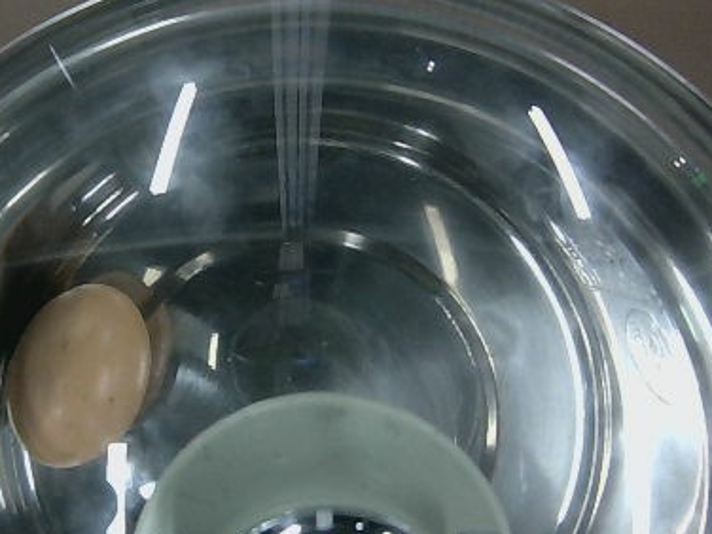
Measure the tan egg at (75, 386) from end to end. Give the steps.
Physical span ≈ 5.7 cm
Endpoints: (49, 465), (108, 287)
Span in pixels = √((108 - 49)² + (465 - 287)²) = 188 px
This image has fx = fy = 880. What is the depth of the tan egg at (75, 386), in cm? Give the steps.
Depth = focal length · physical span / span in pixels = 880 · 5.7 / 188 = 26.7 cm
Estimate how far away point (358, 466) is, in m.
0.157
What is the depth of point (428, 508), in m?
0.155
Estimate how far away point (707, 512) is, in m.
0.219
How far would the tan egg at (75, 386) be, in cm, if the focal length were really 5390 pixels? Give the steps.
Depth = focal length · physical span / span in pixels = 5390 · 5.7 / 188 = 163.4 cm
